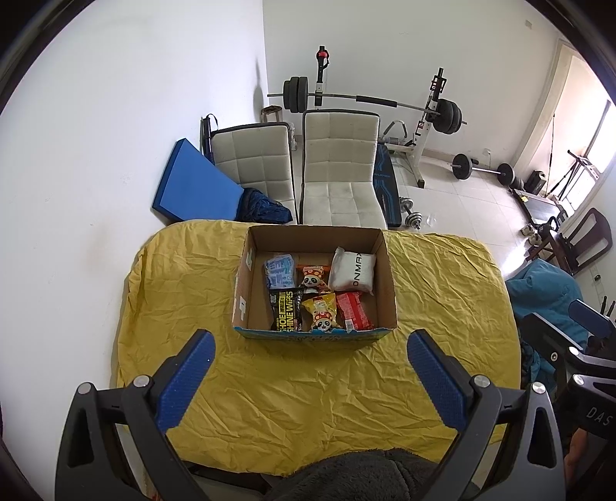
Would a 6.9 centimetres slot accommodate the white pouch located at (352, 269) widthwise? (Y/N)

N.

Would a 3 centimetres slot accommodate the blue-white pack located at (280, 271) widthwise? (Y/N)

N.

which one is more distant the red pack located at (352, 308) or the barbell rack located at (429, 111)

The barbell rack is the more distant one.

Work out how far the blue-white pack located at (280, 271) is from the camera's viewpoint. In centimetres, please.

Roughly 57.7 centimetres.

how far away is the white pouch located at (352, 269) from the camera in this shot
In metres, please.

Around 0.561 metres.

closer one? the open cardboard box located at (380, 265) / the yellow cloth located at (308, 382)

Going with the yellow cloth.

